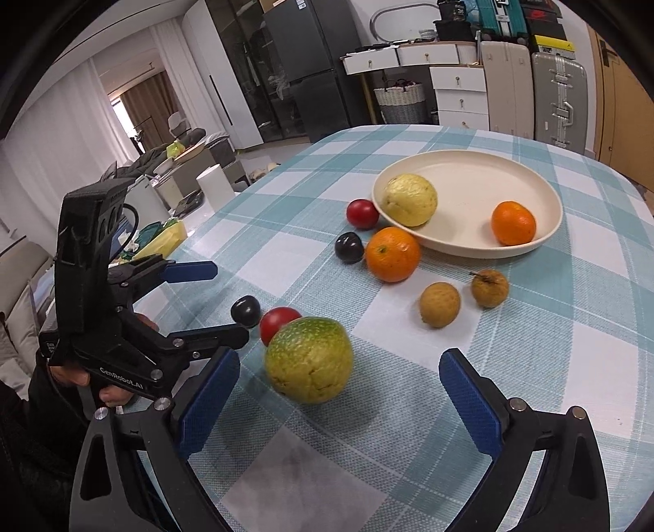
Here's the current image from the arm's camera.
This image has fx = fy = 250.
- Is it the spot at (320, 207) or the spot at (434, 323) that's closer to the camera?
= spot at (434, 323)
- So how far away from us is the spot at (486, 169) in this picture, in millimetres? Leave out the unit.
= 249
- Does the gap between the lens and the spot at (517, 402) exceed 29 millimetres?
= yes
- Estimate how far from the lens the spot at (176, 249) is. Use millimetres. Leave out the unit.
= 355
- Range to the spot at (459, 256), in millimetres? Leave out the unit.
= 169
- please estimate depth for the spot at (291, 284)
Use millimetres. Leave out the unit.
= 219
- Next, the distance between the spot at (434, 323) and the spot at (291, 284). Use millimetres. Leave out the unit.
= 127
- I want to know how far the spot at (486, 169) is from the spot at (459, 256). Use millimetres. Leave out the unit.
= 174
